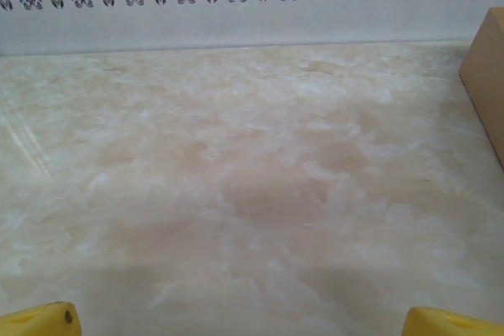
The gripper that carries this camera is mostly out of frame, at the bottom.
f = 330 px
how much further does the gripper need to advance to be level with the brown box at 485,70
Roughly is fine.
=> 0.23 m.
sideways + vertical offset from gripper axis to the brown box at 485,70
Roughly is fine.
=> Right: 0.21 m; up: 0.05 m.
